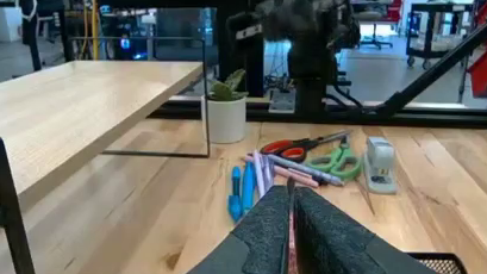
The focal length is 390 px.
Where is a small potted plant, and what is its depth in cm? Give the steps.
Pixel: (226, 101)
Endpoints: (226, 79), (226, 143)
Size in pixels = 143 − 79 = 64 px
Actual size ≈ 11.0 cm
Depth = focal length × actual size / size in pixels = 390 × 11.0 / 64 = 67.0 cm
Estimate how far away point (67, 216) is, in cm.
44.3
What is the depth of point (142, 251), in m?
0.382
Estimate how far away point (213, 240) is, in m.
0.401
